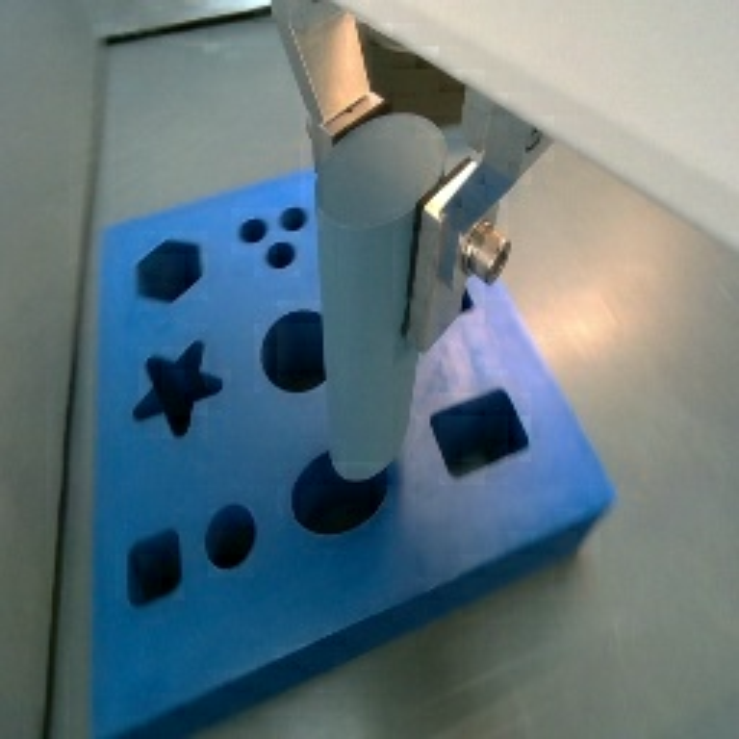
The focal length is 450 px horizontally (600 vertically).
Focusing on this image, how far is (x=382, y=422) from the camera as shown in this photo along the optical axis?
0.533 feet

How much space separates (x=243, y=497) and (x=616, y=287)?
286 millimetres

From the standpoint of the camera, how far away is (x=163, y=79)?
1.551 feet

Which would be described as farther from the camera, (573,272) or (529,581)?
(573,272)

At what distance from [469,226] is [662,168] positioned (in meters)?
0.048

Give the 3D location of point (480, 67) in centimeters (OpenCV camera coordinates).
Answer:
(2.0, -3.8, 7.4)

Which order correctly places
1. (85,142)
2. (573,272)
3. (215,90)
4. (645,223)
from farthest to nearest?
1. (215,90)
2. (85,142)
3. (645,223)
4. (573,272)

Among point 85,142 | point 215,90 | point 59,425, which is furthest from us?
point 215,90

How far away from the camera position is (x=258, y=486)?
208 mm

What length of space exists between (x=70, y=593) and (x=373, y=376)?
20.0 cm

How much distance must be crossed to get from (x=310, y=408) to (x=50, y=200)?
269mm

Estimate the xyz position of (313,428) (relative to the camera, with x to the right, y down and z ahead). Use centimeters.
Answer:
(-2.3, 2.1, 22.2)

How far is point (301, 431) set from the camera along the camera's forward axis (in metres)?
0.221

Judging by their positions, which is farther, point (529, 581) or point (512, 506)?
point (529, 581)

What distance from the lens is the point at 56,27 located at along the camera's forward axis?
17.78 inches

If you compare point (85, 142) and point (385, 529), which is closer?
point (385, 529)

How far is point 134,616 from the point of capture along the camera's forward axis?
0.183 metres

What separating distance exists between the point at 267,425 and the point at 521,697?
155 mm

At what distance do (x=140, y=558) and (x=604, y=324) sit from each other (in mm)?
305

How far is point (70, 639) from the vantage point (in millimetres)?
225

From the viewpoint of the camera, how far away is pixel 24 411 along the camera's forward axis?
257 millimetres

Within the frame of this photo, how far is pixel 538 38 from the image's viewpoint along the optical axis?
0.217 feet

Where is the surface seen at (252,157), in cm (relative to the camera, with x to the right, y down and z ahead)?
(-9.8, -14.7, 40.9)
